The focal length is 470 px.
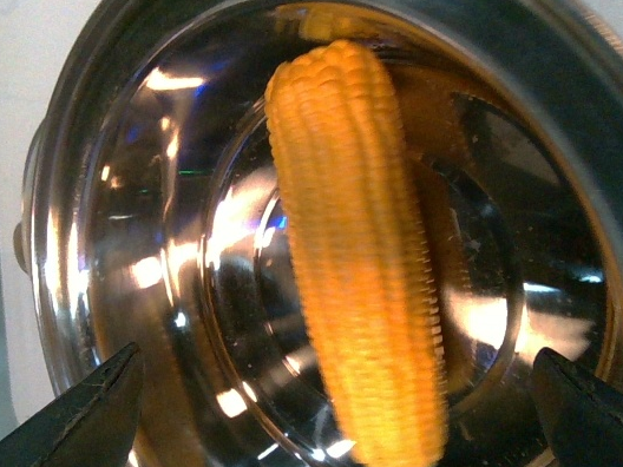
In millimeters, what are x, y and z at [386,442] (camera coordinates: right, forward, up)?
(27, 164, -75)

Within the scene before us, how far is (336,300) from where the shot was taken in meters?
0.162

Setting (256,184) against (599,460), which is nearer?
(599,460)

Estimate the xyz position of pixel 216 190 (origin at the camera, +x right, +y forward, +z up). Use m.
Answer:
(-0.048, 0.239, 0.022)

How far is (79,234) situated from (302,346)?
0.399 feet

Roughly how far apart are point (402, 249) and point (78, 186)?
132 mm

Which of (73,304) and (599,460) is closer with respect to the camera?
(599,460)

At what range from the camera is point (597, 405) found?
0.268 feet

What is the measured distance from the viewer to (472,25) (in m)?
0.093

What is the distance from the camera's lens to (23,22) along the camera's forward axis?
0.426 meters

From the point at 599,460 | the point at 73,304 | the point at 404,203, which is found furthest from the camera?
the point at 73,304

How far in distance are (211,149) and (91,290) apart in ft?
0.280

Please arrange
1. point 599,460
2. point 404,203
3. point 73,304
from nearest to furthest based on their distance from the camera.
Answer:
point 599,460 < point 404,203 < point 73,304

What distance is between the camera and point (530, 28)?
0.282ft

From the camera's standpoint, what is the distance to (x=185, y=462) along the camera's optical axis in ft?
0.700

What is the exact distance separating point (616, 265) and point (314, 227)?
0.092 m

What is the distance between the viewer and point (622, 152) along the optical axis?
0.272 feet

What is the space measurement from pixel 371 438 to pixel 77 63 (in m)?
0.165

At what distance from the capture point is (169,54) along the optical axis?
0.499ft

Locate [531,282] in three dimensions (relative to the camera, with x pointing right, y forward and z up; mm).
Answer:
(83, 179, -19)

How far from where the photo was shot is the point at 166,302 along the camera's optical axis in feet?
0.783

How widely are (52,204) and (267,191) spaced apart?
0.098 m
